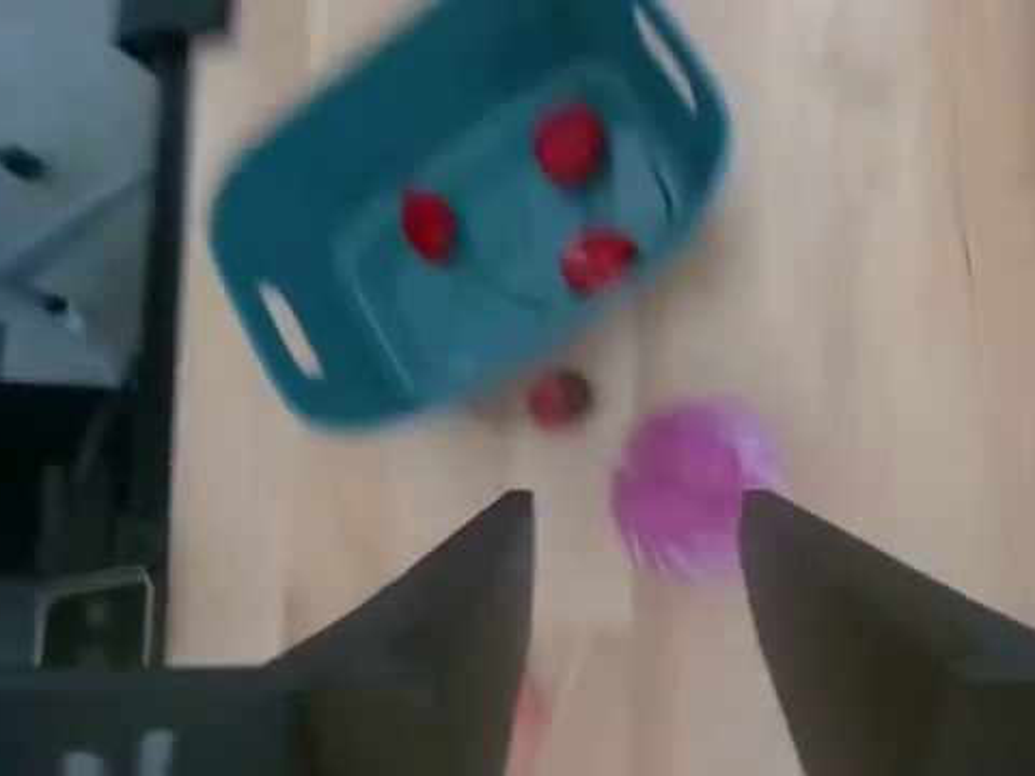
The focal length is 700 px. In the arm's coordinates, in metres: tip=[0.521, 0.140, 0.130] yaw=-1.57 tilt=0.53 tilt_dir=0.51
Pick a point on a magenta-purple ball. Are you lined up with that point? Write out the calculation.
Magenta-purple ball: pixel (695, 475)
Spot straight below the gripper: (711, 490)
Offset right in the picture ≈ -0.004 m
Offset up in the picture ≈ 0.004 m
Picture right, in the arm's axes = (cos(yaw), sin(yaw)) = (cos(-1.57), sin(-1.57)) = (0.001, -1.000)
Picture up, in the arm's axes = (-sin(yaw), cos(yaw)) = (1.000, 0.001)
Move = offset right · picture right + offset up · picture up = -0.004 · (0.001, -1.000) + 0.004 · (1.000, 0.001) = (0.004, 0.004) m
Target = tip + move = (0.521, 0.140) + (0.004, 0.004) = (0.525, 0.144) m
Distance to move = √(0.004² + 0.004²) = 0.006 m
Lined up (within 0.02 m)? 0.006 < 0.02, so yes
